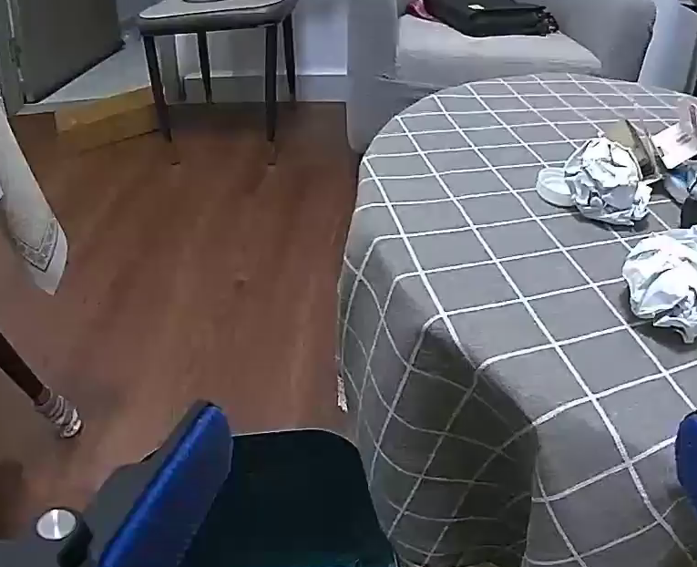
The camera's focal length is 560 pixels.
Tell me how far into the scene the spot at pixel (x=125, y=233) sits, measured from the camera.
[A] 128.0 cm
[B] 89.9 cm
A

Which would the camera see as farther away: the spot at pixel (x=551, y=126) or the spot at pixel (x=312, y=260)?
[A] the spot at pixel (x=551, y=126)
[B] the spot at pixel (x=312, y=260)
B

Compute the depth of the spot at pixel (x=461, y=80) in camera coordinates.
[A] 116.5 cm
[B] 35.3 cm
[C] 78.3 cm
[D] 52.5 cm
A

